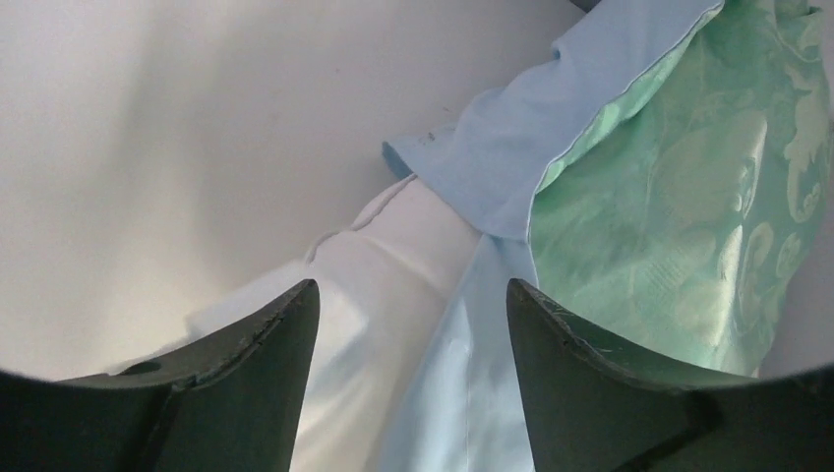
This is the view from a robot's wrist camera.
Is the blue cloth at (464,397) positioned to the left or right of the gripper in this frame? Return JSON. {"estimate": "right"}
